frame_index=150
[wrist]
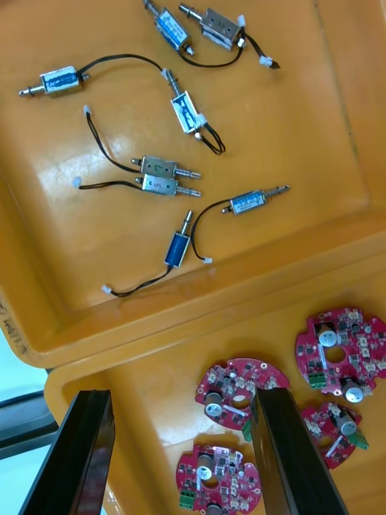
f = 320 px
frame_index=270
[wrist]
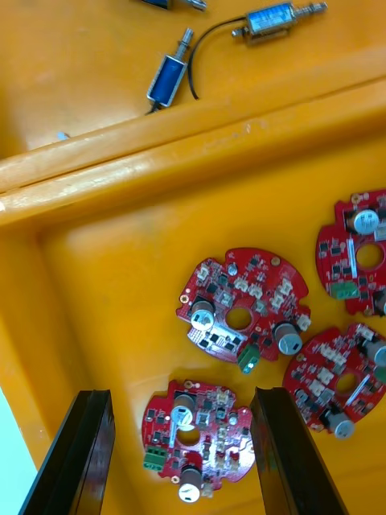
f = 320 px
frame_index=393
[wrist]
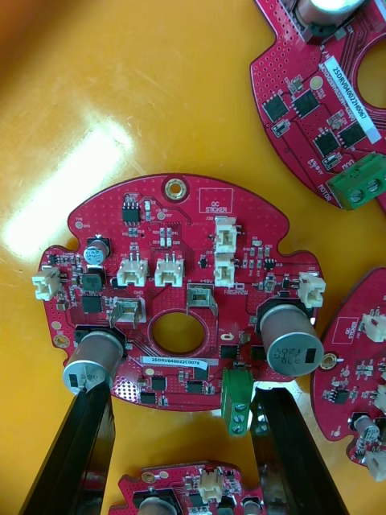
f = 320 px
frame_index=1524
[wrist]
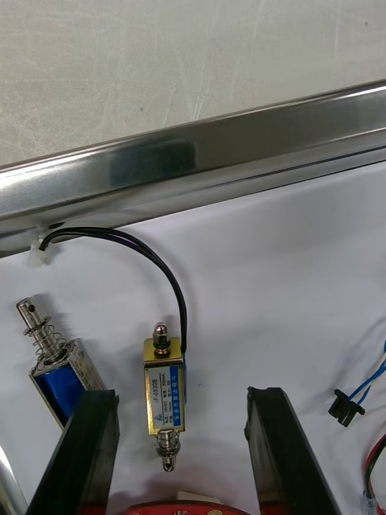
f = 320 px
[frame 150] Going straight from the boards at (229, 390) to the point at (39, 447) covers 21.5 centimeters.
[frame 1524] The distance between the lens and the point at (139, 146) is 7.4 centimeters.
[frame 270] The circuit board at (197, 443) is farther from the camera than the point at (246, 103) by 9.0 centimeters.
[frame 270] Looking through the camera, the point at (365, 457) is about 26.1 centimeters away.
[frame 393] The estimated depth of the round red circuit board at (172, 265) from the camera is 9.7 centimeters.
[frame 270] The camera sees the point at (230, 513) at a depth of 26.1 centimeters.
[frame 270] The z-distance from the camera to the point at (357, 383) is 24.2 centimeters.
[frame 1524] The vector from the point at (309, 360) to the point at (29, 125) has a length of 13.3 centimeters.
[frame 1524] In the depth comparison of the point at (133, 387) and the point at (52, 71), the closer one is the point at (52, 71).
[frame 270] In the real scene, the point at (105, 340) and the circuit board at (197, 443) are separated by 10.8 centimeters, point to point.
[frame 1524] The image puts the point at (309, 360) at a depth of 12.7 centimeters.
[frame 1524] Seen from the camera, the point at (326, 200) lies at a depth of 11.3 centimeters.
